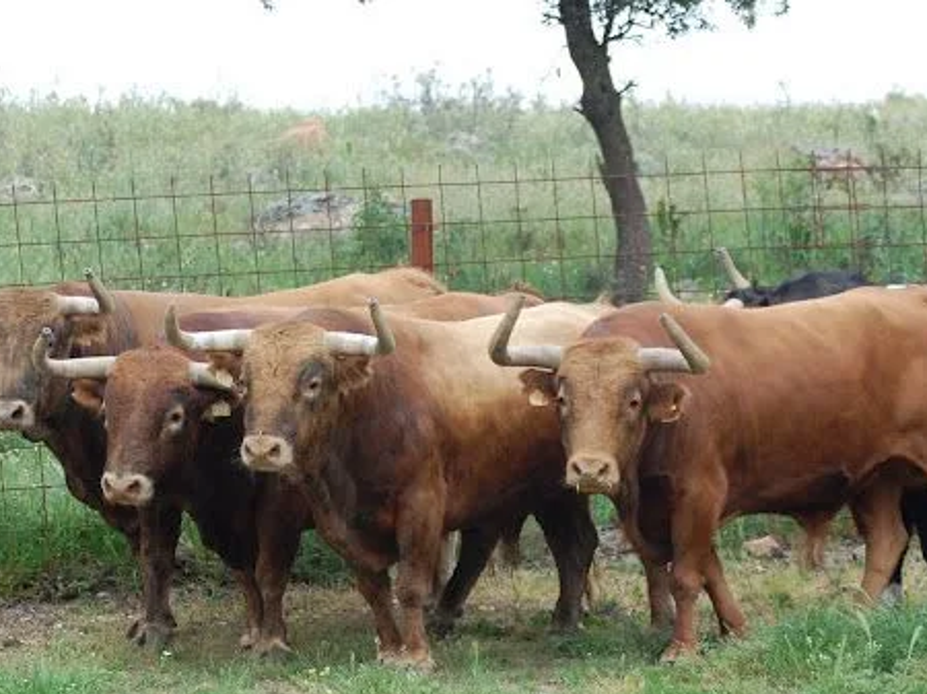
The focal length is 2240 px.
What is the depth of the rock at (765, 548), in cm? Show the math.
Edge pixels: (743, 547), (786, 547)
Real size ≈ 26.6 cm
Apparent size = 786 - 743 = 43 px
Distance from the camera = focal length * real size / apparent size = 2240 * 26.6 / 43 = 1385.7 cm
